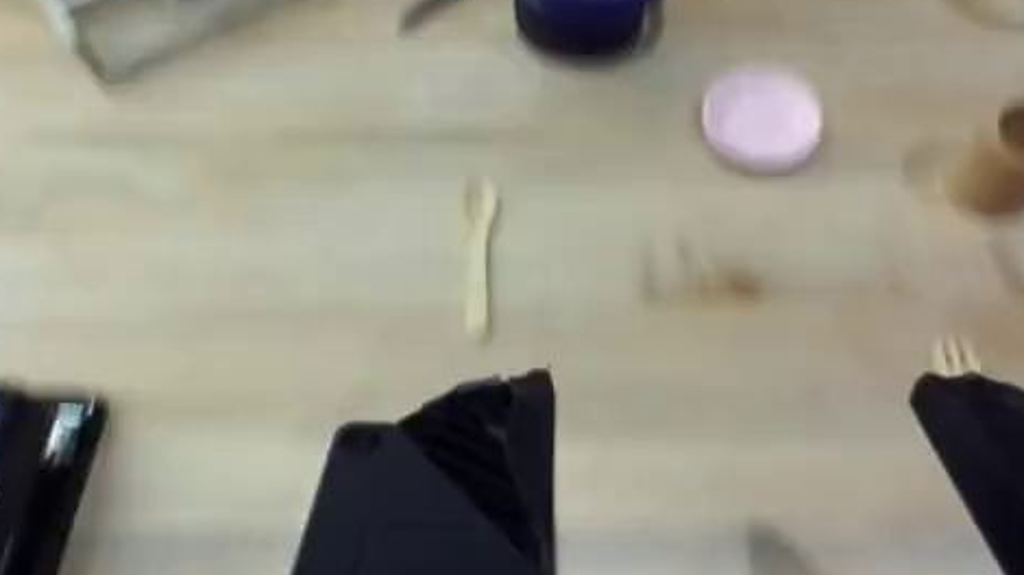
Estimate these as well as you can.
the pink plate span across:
7.8 cm.
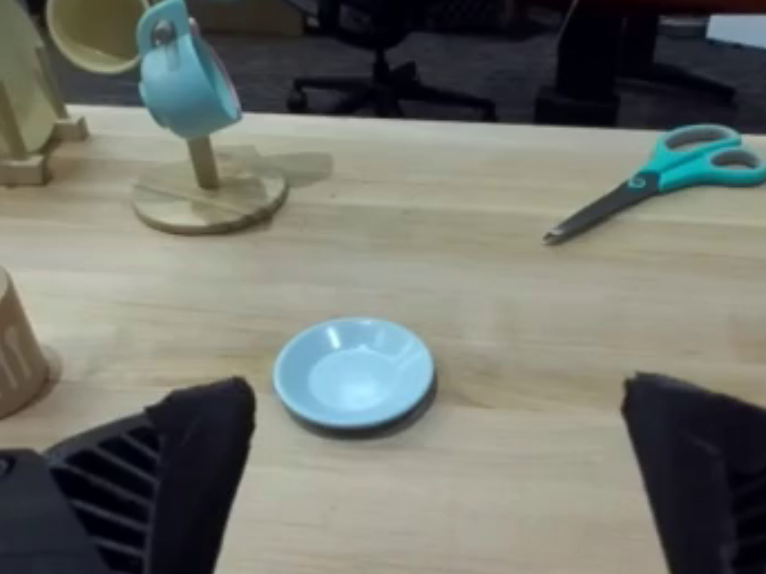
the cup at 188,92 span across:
4.7 cm.
